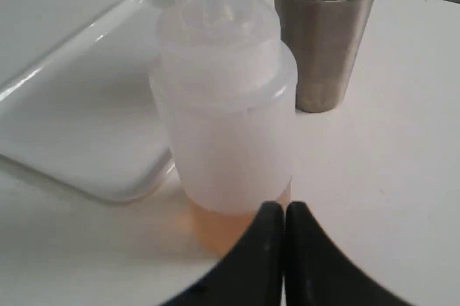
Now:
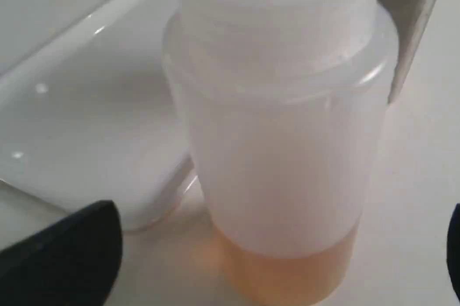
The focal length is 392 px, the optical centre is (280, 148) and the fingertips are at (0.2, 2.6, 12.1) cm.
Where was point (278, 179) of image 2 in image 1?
[222, 160]
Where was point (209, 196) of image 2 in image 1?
[182, 176]
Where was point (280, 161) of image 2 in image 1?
[222, 149]
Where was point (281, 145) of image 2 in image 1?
[222, 139]
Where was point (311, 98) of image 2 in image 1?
[238, 110]
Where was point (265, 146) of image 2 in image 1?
[212, 139]
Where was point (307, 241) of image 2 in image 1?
[245, 201]
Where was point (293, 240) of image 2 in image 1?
[235, 200]
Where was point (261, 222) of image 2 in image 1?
[213, 188]
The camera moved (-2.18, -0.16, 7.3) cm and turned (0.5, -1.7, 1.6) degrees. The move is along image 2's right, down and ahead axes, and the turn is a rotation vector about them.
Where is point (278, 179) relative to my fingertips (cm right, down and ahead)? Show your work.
Same point in image 1: (222, 160)
Lens distortion: small
With the camera's turn undone = (222, 160) rotated by (-0.5, 1.7, -1.6) degrees = (234, 165)
Disparity in x = 234 - 278 = -44 px
Pixels from centre = 234 - 280 = -46 px
Depth = (focal length × move right - pixels from centre × move ahead) / disparity = (392 × (-2.18) - (-46) × 7.3) / (-44) = (-854.56 - (-335.8)) / (-44) = -518.76 / (-44) = 11.8 cm
Right of the camera = (x - centre x) × depth / focal length = (278 - 280) × 11.8 / 392 = -0.1 cm
Down from the camera = (y - centre y) × depth / focal length = (179 - 148) × 11.8 / 392 = 0.9 cm
From the fingertips = (right, down, depth) - fingertips = (-0.1, 0.9, 11.8) - (0.2, 2.6, 12.1) = (-0.3, -1.7, -0.3) cm
Between the fingers? maybe
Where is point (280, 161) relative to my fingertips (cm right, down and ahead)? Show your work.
Same point in image 1: (222, 149)
Lens distortion: small
With the camera's turn undone = (222, 149) rotated by (-0.5, 1.7, -1.6) degrees = (234, 154)
Disparity in x = 234 - 280 = -46 px
Pixels from centre = 234 - 280 = -46 px
Depth = (focal length × move right - pixels from centre × move ahead) / disparity = (392 × (-2.18) - (-46) × 7.3) / (-46) = (-854.56 - (-335.8)) / (-46) = -518.76 / (-46) = 11.3 cm
Right of the camera = (x - centre x) × depth / focal length = (280 - 280) × 11.3 / 392 = 0.0 cm
Down from the camera = (y - centre y) × depth / focal length = (161 - 148) × 11.3 / 392 = 0.4 cm
From the fingertips = (right, down, depth) - fingertips = (0.0, 0.4, 11.3) - (0.2, 2.6, 12.1) = (-0.2, -2.2, -0.8) cm
Between the fingers? no
